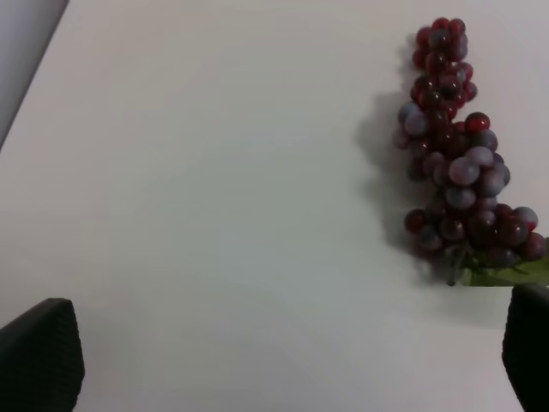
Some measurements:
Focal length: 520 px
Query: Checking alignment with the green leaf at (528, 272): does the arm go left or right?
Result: right
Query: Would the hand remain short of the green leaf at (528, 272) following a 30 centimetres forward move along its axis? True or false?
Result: False
